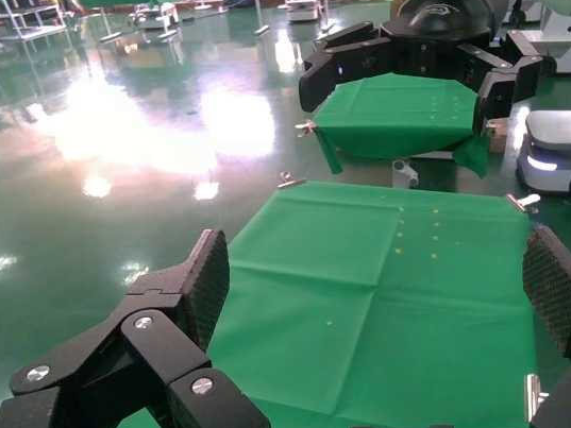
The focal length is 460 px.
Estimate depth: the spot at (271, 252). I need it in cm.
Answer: The spot at (271, 252) sits 101.2 cm from the camera.
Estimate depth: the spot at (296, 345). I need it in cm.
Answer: The spot at (296, 345) sits 78.7 cm from the camera.
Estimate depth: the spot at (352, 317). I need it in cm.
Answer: The spot at (352, 317) sits 83.4 cm from the camera.
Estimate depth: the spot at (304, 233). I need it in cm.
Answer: The spot at (304, 233) sits 106.7 cm from the camera.
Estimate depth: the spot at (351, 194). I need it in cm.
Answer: The spot at (351, 194) sits 119.4 cm from the camera.
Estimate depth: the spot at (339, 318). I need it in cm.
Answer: The spot at (339, 318) sits 83.6 cm from the camera.
